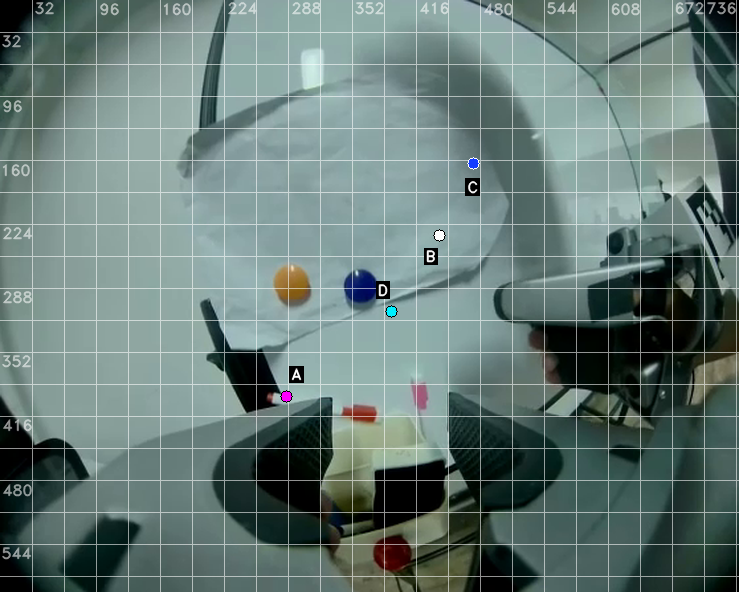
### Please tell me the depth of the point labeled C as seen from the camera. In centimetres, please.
16.4 cm.

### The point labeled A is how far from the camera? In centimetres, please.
18.0 cm.

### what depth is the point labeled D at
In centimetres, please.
18.7 cm.

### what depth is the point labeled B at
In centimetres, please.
17.5 cm.

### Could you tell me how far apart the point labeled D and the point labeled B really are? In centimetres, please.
8.5 cm.

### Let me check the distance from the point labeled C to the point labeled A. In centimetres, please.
29.9 cm.

